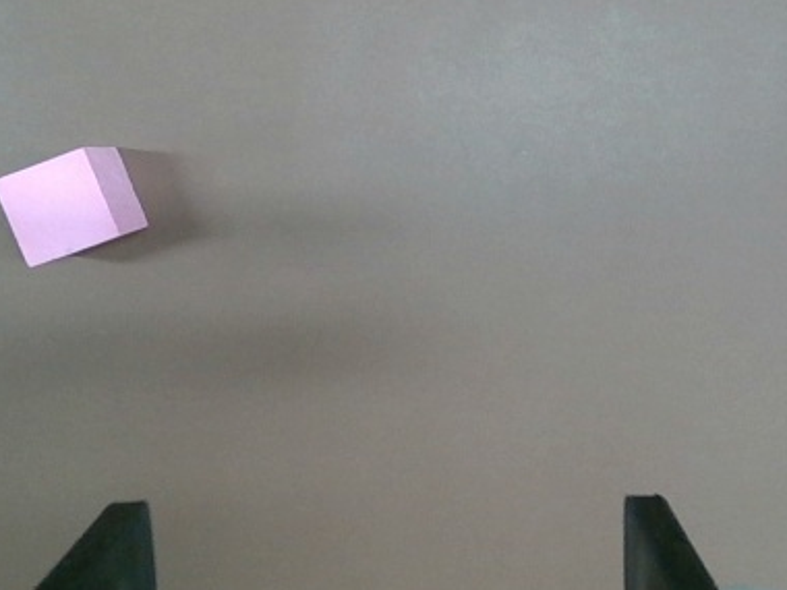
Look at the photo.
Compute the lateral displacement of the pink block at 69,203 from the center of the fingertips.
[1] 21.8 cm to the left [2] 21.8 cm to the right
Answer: [1]
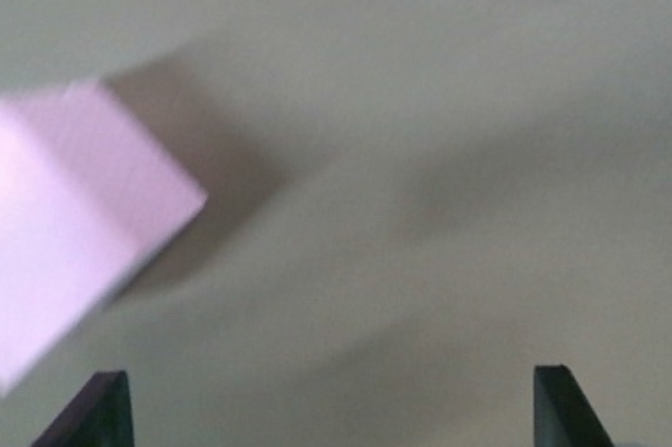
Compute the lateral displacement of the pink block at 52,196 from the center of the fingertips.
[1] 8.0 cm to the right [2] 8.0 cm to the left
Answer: [2]
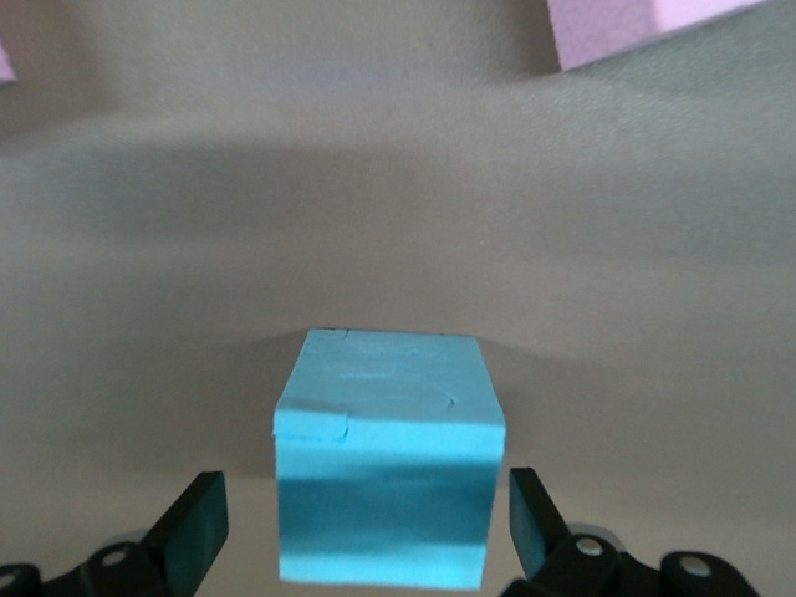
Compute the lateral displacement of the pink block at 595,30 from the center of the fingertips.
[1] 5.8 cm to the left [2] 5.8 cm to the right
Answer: [2]
